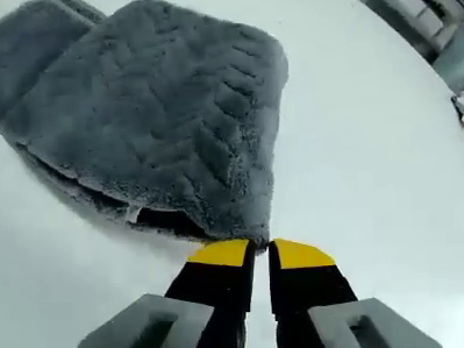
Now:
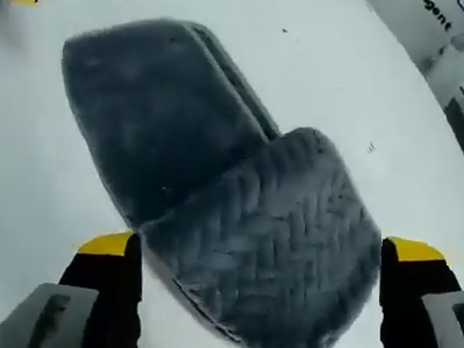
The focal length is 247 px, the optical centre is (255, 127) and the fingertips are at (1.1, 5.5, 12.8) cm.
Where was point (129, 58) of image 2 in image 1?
[5, 37]
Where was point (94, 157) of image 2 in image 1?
out of view
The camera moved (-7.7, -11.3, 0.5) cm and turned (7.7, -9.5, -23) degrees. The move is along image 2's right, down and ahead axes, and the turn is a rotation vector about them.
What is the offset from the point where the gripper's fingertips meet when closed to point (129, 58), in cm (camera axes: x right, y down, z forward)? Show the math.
Same point in image 1: (5, 37)
Lens distortion: too large to triangulate
Depth by eye ≈ 21.4 cm
Right of the camera ≈ -12.4 cm
Down from the camera ≈ -6.8 cm
From the fingertips = (right, down, depth) - fingertips = (-12.4, -6.8, 21.4) - (1.1, 5.5, 12.8) = (-13.5, -12.3, 8.6) cm
Would closing now pinch that exact spot? no
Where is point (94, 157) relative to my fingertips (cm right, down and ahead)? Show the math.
Same point in image 1: out of view, so can't triangulate
Depth by eye ≈ 16.7 cm
Right of the camera ≈ -12.9 cm
Down from the camera ≈ 2.4 cm
From the fingertips = (right, down, depth) - fingertips = (-12.9, 2.4, 16.7) - (1.1, 5.5, 12.8) = (-14.0, -3.1, 3.9) cm
Would closing now pinch that exact spot? no
